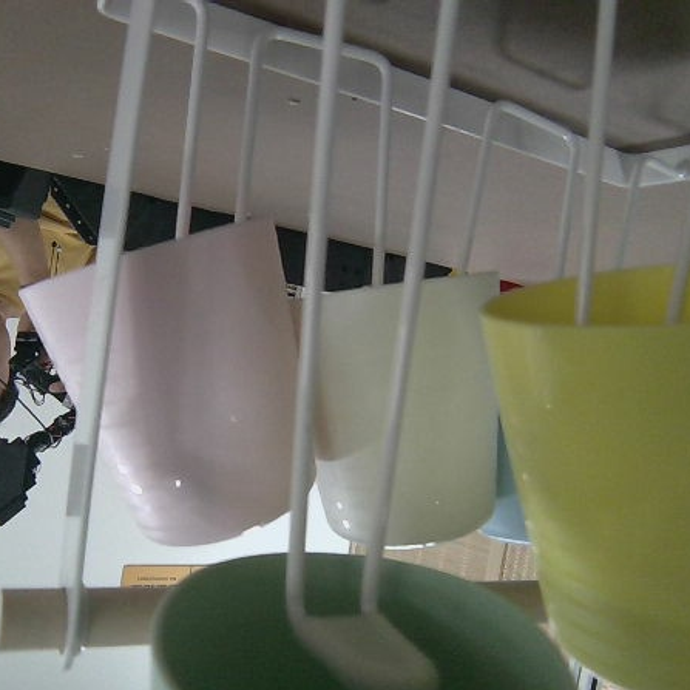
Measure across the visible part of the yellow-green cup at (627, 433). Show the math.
True size ≈ 9.6 cm
Opposite edges: (627, 269), (627, 689)
Size in the image = 689 - 269 = 420 px
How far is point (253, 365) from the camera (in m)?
0.189
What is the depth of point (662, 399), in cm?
12.6
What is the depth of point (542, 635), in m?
0.136
